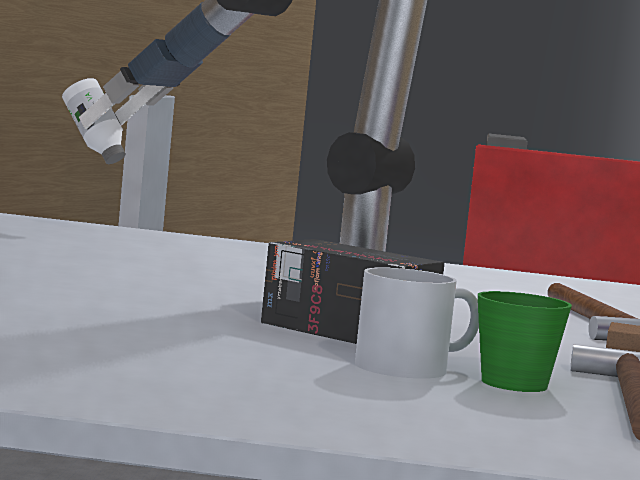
**Question:** Is the bottle @ (102, 128) more than 400 centimetres from where the picture was taken? True or false?
**Answer:** false

**Question:** What distance is the cup @ (519, 338) from the camera at, in centimeters? No need to be exact. Say it as you would aloud.
**Answer:** one hundred thirty-three centimetres

**Question:** Depth estimate for pixel (311, 305), please. Measure in centimeters. No need to be exact. Say it as you would aloud.
**Answer:** one hundred fifty-two centimetres

**Question:** How far is it from the cup @ (519, 338) over to the bottle @ (102, 128), in centimeters? No need to be exact. Say it as you would aloud.
**Answer:** eighty-six centimetres

**Question:** Which one is more distant from the lens: pixel (388, 313) or pixel (350, 235)?
**Answer:** pixel (350, 235)

**Question:** need distance pixel (388, 313) to the mug @ (410, 322)
Measure in centimeters. No need to be exact. Say it as you would aloud.
**Answer:** two centimetres

**Question:** Please give distance of pixel (428, 269) from pixel (350, 235). Measure in centimeters. No need to be exact. Say it as you would aloud.
**Answer:** twenty-five centimetres

